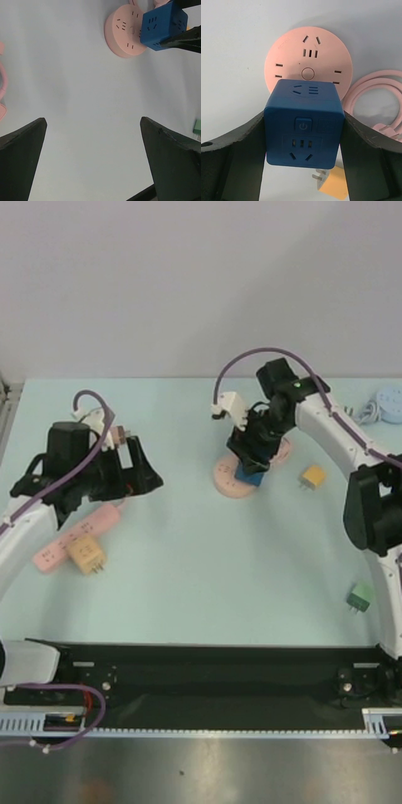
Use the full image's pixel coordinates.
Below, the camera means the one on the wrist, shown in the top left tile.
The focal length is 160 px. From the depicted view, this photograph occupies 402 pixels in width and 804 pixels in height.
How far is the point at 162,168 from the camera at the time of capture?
10.2 cm

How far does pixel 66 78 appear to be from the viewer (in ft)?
0.965

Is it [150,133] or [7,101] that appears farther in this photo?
[7,101]

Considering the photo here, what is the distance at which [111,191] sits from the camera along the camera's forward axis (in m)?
0.359

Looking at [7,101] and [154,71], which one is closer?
[7,101]

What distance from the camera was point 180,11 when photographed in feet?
0.961

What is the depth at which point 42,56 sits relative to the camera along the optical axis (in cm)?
27.2

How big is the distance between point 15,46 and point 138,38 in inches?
9.34

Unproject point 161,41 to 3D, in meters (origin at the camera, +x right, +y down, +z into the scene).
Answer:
(0.110, -0.106, 0.299)

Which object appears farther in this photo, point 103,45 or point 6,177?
point 103,45

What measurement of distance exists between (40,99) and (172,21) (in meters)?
0.264

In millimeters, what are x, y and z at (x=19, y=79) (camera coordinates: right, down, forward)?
(-129, -34, 256)

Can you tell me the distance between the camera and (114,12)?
31.4cm

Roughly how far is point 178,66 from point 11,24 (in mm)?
409

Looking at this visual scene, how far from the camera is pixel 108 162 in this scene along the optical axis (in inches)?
13.84

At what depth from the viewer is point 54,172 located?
0.955ft

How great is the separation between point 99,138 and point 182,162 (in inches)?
10.42
